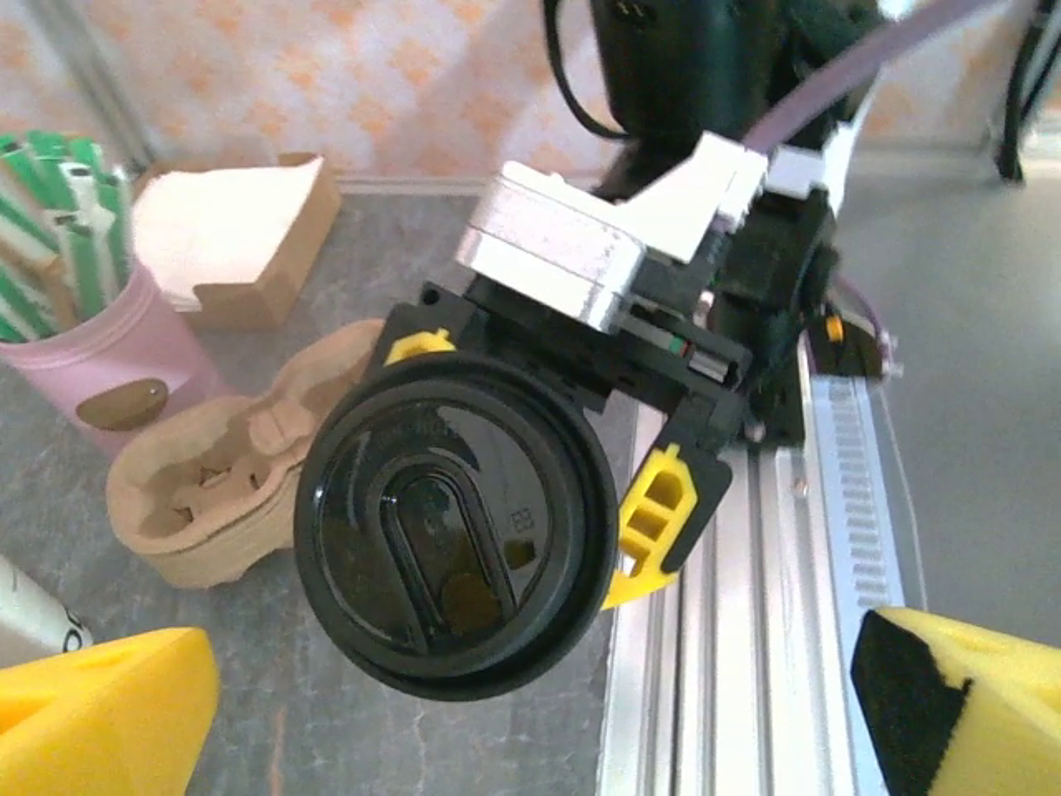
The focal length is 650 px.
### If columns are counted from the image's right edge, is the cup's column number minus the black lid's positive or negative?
positive

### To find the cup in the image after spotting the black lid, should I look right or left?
left

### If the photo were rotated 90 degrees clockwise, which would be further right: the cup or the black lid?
the cup

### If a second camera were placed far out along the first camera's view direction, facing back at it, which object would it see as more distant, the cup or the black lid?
the black lid

